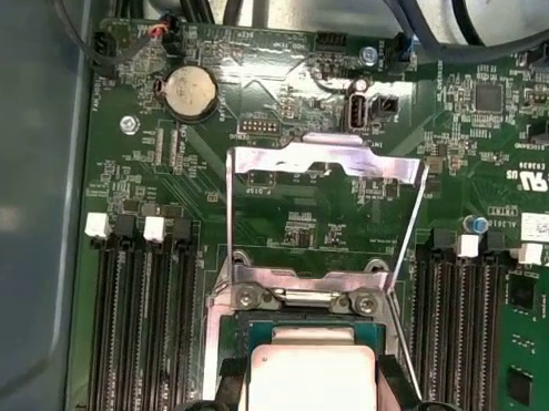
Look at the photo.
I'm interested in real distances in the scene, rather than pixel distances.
Query: How far is the point at (428, 269) located from the point at (480, 53)?
Result: Roughly 8.9 cm.
Query: How far is the point at (244, 80) located from the point at (257, 300)?
Result: Roughly 8.7 cm.
Query: How far is the point at (250, 409) located from the point at (81, 191)?
Result: Roughly 10.4 cm.
Query: The point at (480, 53) is how far from the camera?
Result: The camera is 17.2 cm from the point at (480, 53).
Query: distance from camera to the point at (428, 269)?
Result: I'd say 17.4 cm.
